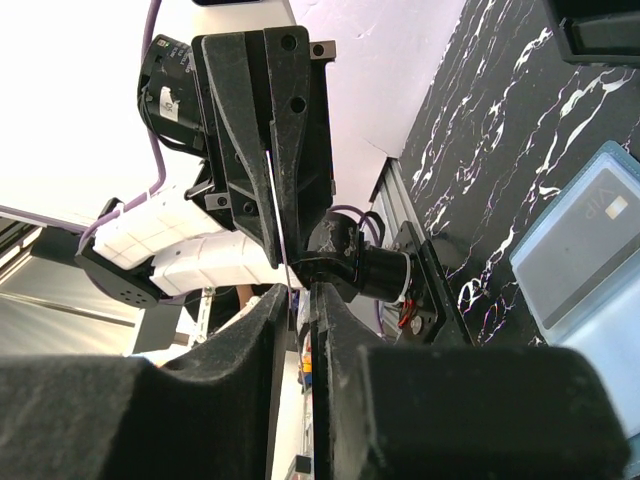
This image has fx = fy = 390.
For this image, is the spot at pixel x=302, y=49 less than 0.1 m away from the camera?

no

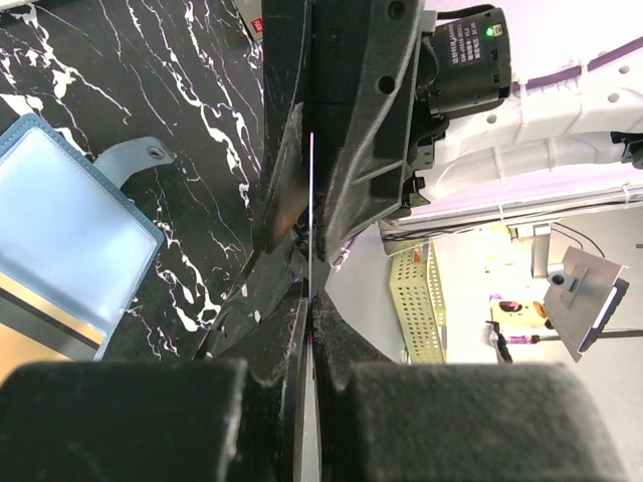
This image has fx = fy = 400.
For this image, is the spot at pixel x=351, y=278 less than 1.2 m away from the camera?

yes

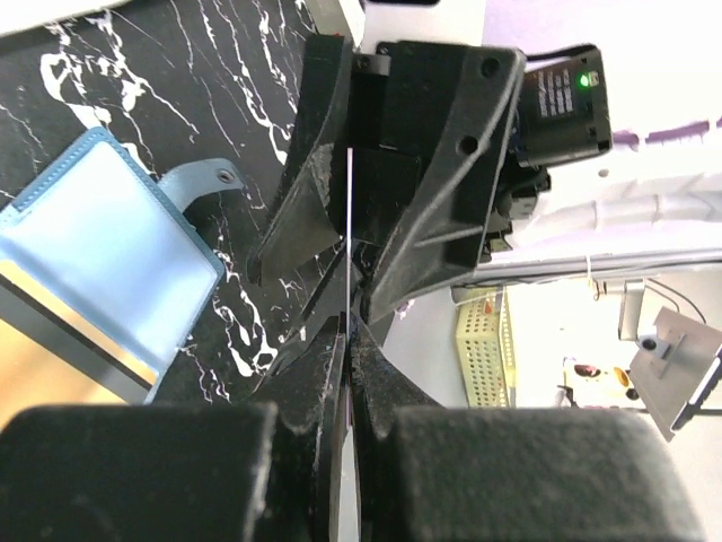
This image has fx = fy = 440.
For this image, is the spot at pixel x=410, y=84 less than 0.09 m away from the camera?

no

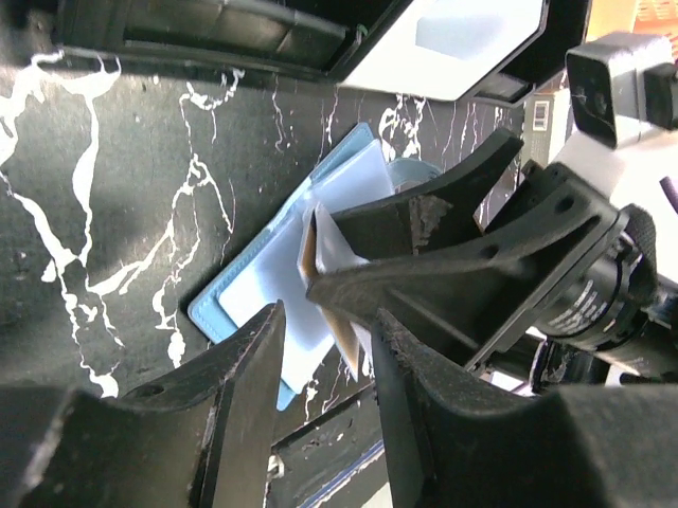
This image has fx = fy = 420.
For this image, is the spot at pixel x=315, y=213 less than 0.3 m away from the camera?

yes

